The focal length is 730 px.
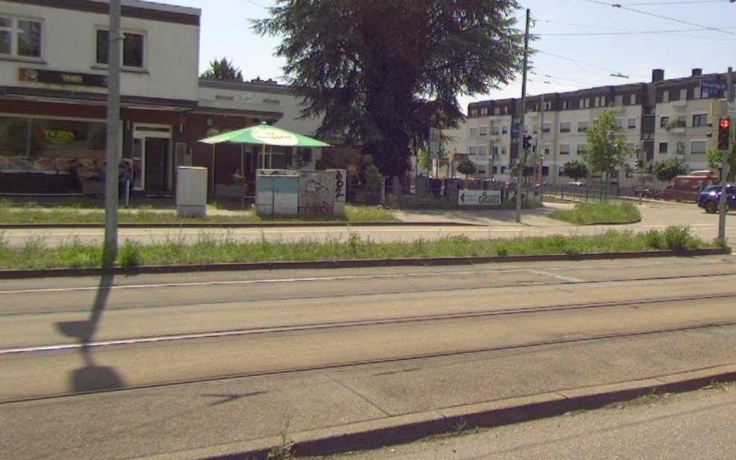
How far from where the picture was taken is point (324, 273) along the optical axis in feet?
35.1

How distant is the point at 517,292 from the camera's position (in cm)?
936

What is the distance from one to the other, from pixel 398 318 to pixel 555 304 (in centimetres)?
214

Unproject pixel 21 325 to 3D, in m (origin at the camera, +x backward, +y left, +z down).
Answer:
(-6.85, 3.05, 0.81)

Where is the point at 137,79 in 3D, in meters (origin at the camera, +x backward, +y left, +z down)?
(-26.81, 8.15, -5.16)

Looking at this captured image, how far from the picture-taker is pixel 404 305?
8.03 meters

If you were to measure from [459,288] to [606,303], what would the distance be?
1939 millimetres

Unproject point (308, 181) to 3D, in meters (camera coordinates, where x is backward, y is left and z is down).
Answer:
(-23.60, 1.84, -1.50)

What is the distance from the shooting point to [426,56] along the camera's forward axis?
3740 cm

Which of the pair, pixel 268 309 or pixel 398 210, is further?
pixel 398 210

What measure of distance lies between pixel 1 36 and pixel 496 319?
29.7 metres

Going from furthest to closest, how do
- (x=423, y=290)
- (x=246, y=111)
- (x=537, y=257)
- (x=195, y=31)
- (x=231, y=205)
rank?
(x=246, y=111)
(x=195, y=31)
(x=231, y=205)
(x=537, y=257)
(x=423, y=290)

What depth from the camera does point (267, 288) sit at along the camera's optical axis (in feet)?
30.2

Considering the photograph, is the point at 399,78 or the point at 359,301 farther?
the point at 399,78

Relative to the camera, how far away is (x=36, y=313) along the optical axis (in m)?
7.43

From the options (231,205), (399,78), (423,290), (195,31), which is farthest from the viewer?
(399,78)

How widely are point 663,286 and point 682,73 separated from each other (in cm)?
7361

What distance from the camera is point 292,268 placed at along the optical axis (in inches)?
429

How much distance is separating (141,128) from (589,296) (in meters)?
23.7

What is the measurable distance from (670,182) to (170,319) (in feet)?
220

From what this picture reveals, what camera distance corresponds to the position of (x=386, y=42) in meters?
36.0

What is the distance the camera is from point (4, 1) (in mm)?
24843

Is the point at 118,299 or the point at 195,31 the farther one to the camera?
the point at 195,31
